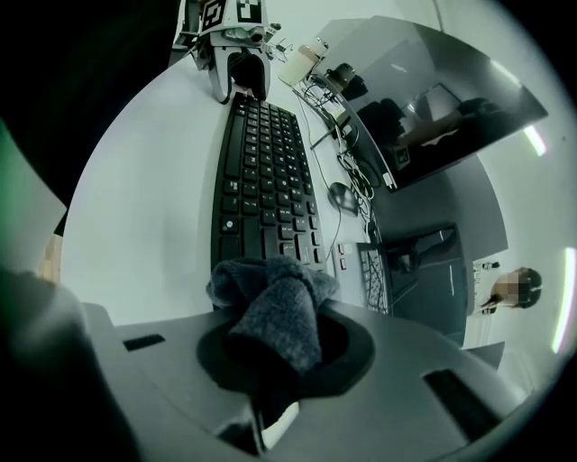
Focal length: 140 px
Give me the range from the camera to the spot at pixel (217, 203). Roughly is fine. Estimated at 4 in.
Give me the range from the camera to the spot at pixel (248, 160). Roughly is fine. Estimated at 6 in.
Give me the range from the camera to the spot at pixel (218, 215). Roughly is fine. Estimated at 4 in.
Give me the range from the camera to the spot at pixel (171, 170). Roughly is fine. Estimated at 4 in.
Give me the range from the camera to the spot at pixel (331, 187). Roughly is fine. Estimated at 10 in.
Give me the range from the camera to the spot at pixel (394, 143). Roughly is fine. Estimated at 8 in.
